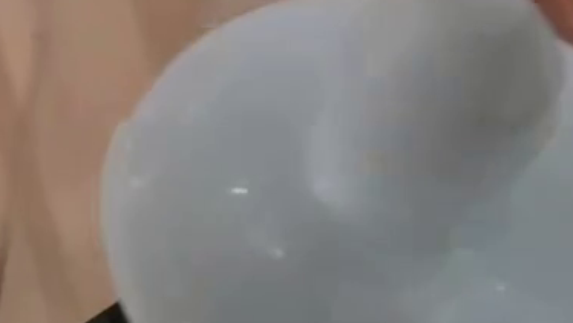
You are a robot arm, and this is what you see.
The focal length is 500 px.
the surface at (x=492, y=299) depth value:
6.1 centimeters
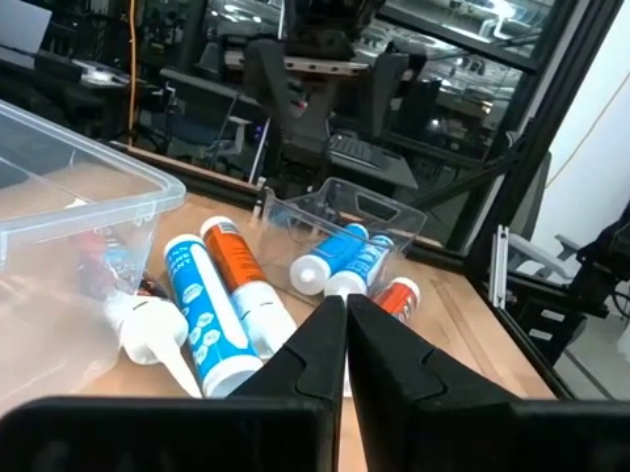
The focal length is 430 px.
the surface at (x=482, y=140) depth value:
314.9 centimeters
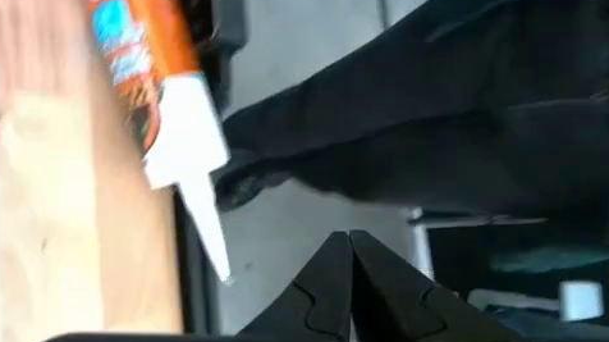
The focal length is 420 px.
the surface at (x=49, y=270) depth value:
23.3 centimeters
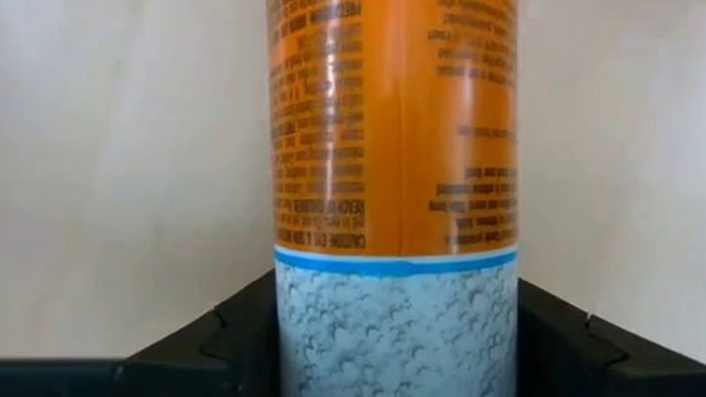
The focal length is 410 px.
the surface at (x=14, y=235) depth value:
10.1 centimeters
